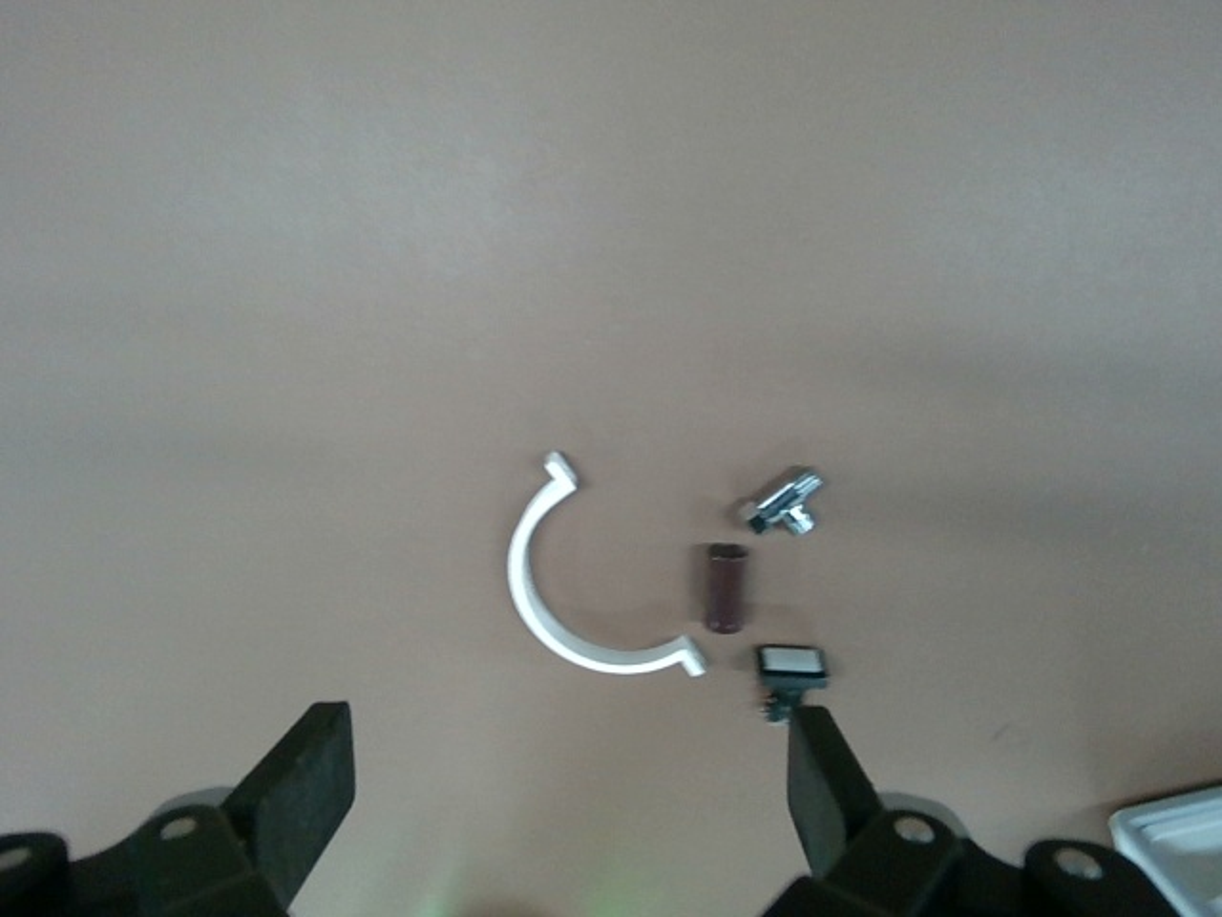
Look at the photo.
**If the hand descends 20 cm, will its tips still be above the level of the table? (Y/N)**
Y

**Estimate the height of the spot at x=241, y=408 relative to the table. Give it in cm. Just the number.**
0.0

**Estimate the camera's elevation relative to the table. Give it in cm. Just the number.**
52.3

